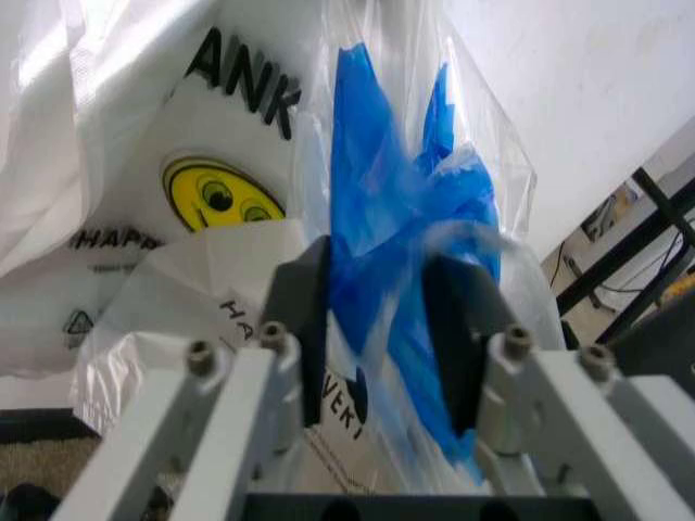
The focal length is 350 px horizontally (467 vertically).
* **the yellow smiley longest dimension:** 2.8 inches.
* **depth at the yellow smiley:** 10.9 inches.
